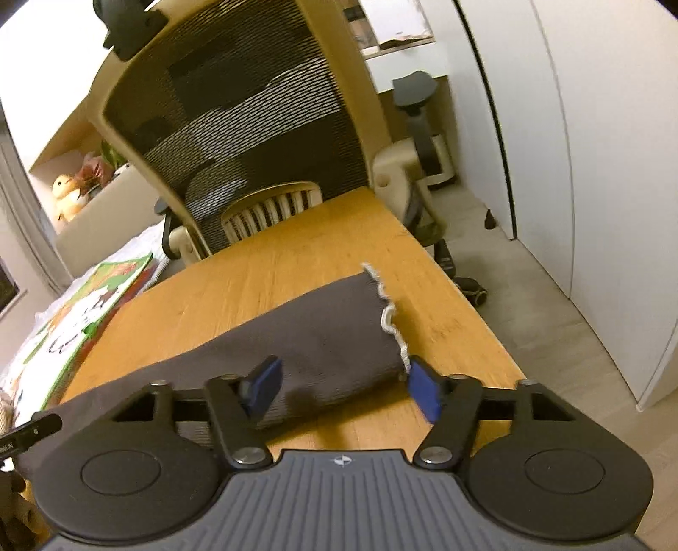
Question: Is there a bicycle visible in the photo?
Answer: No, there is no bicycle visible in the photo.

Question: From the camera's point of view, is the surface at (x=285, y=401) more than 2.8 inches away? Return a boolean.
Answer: True

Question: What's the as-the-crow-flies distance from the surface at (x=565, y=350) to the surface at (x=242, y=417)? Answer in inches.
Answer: About 32.3 inches.

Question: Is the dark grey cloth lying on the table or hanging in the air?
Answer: The dark grey cloth is lying on the table.

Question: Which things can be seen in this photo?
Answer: The photo shows a dark grey cloth on a wooden table, a mesh-backed office chair, white cabinet panels, a yellow toy, a colourful patterned item and a black gripper with blue tips.

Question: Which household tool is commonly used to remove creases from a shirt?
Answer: A clothes iron

